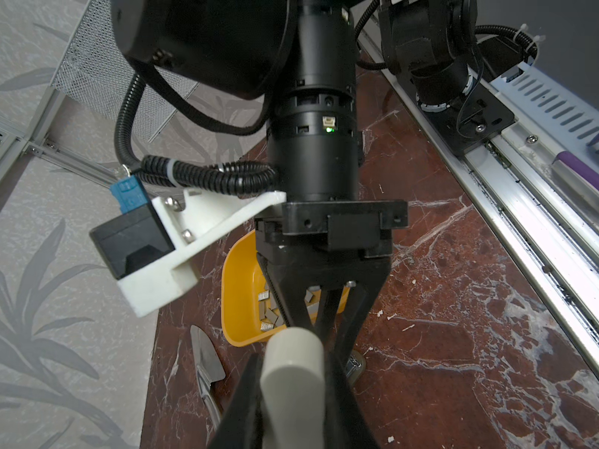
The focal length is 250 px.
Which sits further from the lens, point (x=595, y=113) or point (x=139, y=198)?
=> point (x=595, y=113)
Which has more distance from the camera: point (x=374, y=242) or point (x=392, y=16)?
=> point (x=392, y=16)
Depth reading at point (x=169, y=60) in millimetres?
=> 98 millimeters
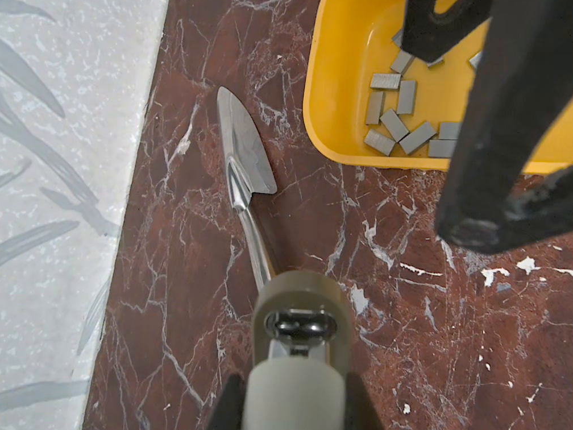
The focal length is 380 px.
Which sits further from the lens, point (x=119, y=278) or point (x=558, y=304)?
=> point (x=119, y=278)
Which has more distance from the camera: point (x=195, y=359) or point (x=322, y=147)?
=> point (x=195, y=359)
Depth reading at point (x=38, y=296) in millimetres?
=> 513 millimeters
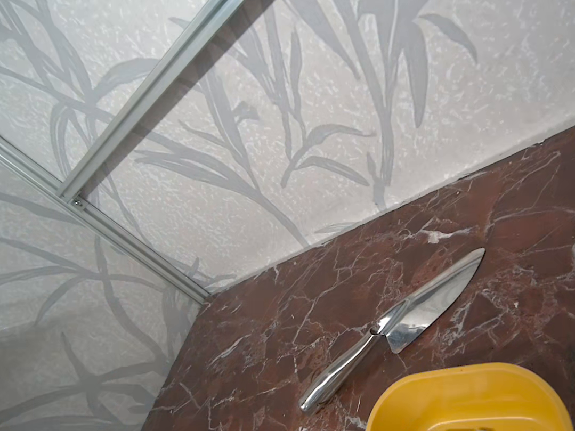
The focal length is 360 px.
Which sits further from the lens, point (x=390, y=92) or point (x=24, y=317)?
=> point (x=24, y=317)
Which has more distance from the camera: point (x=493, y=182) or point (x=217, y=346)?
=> point (x=217, y=346)
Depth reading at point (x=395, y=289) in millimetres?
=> 486 millimeters
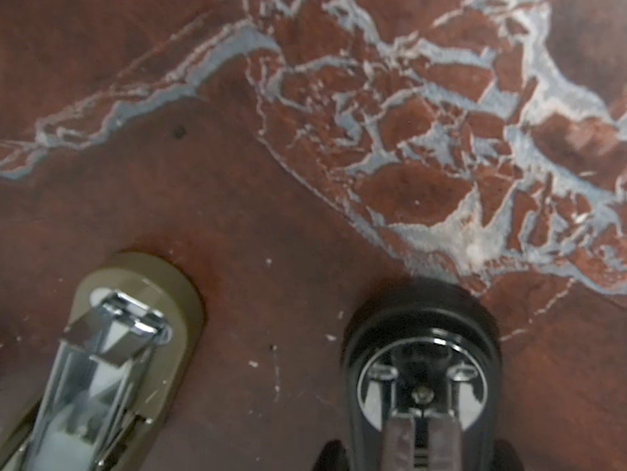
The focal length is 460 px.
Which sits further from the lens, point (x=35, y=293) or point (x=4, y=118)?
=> point (x=35, y=293)
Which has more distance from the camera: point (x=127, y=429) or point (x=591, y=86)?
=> point (x=127, y=429)
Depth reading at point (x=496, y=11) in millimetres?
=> 73 millimeters
